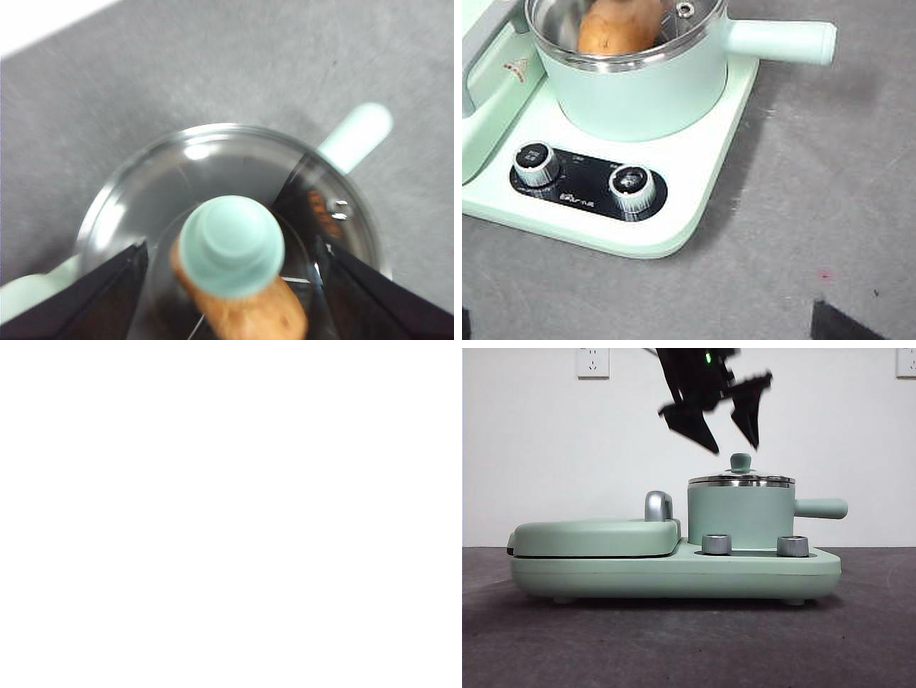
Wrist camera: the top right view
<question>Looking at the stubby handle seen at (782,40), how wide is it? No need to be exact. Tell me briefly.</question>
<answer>Just about 3 cm.</answer>
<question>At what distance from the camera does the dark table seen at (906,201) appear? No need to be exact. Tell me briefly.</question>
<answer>Its depth is about 46 cm.</answer>
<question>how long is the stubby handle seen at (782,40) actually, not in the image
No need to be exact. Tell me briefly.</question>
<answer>Around 8 cm, longest side.</answer>
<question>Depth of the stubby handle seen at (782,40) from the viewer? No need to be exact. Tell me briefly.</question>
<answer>Its depth is about 42 cm.</answer>
